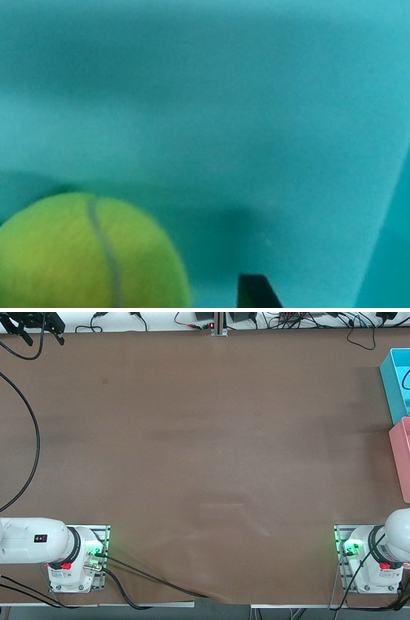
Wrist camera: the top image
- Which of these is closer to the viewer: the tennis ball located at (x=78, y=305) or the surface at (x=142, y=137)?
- The tennis ball located at (x=78, y=305)
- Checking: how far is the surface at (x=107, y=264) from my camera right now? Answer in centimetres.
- 15.9 centimetres
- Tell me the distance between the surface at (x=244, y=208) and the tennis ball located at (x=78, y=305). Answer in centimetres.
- 8.1 centimetres
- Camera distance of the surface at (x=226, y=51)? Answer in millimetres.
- 189 millimetres
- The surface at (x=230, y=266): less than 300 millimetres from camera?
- Yes
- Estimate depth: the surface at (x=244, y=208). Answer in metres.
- 0.215 metres
